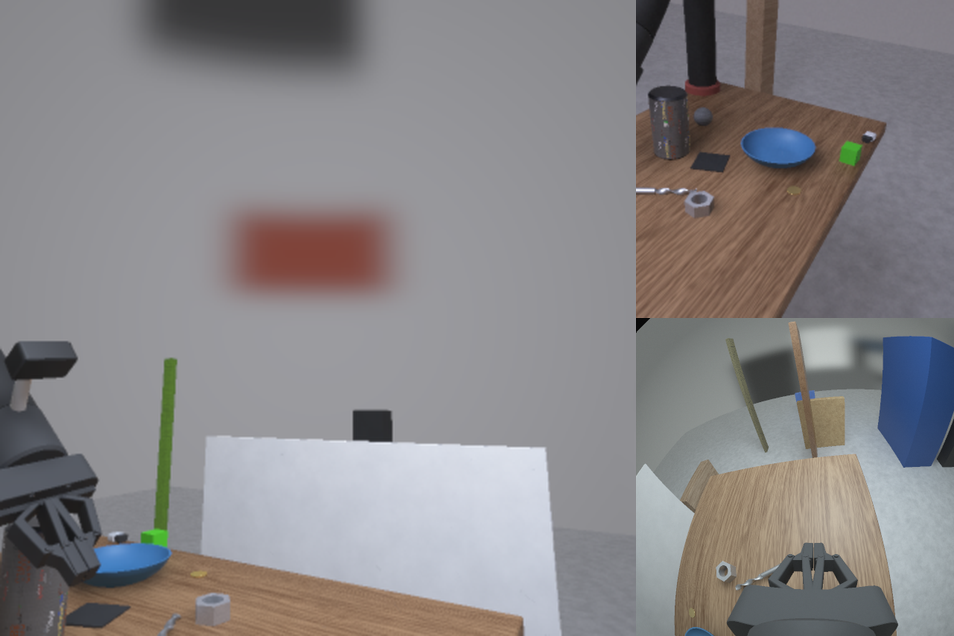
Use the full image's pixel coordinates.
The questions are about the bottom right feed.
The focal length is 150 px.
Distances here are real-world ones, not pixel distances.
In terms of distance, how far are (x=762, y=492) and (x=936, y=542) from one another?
1283 millimetres

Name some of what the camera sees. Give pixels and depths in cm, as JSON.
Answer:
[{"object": "nut", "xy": [722, 570], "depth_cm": 24.9}, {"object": "coin", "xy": [692, 612], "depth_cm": 18.6}]

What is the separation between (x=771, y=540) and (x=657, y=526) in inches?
25.40

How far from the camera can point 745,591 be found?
0.076m

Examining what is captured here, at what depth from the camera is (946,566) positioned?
0.543 metres

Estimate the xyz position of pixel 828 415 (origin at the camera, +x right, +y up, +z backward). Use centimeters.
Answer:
(32.8, 65.0, -145.5)

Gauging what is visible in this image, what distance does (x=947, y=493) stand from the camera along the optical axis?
0.934 meters

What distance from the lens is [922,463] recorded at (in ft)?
3.924

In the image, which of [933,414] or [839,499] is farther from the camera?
[933,414]

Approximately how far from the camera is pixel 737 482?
43.5 centimetres

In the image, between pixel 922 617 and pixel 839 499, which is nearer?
pixel 839 499

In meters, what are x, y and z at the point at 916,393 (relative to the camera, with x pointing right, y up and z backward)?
(0.954, 0.745, -0.826)

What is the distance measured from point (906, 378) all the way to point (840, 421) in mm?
846

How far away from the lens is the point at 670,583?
424 millimetres

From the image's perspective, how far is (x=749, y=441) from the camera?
2.303 m

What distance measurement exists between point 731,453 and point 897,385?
7.647 feet

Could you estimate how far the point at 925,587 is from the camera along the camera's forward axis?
1.723ft
